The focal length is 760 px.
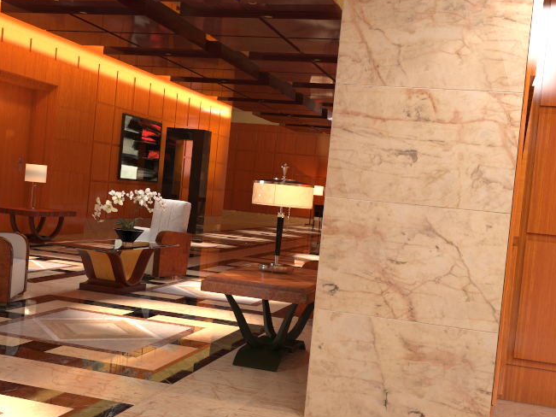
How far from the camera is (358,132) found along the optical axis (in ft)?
13.0

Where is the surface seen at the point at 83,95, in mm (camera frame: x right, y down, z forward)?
(-3754, -2180, 14521)

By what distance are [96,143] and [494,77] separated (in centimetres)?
1266

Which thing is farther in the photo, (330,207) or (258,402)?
(258,402)

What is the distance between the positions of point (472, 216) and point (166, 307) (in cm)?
406

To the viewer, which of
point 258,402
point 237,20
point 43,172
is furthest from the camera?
point 43,172

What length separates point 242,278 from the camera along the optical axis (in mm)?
5059

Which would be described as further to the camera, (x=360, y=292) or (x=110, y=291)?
(x=110, y=291)

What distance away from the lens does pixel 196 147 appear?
715 inches

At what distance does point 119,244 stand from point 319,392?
435cm

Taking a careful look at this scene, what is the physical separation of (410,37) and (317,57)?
8.28 meters

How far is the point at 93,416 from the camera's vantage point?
3754 mm

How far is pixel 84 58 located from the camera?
579 inches

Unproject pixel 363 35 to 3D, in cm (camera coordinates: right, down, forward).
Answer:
(44, -90, 397)

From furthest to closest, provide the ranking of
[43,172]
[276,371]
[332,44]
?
[43,172]
[332,44]
[276,371]

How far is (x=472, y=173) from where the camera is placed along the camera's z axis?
3.82m

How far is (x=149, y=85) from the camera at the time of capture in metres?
17.6

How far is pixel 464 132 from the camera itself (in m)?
3.83

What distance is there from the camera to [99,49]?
50.2 ft

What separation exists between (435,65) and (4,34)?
33.3ft

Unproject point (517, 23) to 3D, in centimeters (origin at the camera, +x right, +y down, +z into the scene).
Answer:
(118, -91, 377)

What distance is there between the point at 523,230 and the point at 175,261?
5.31m

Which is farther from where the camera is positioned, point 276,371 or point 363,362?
point 276,371
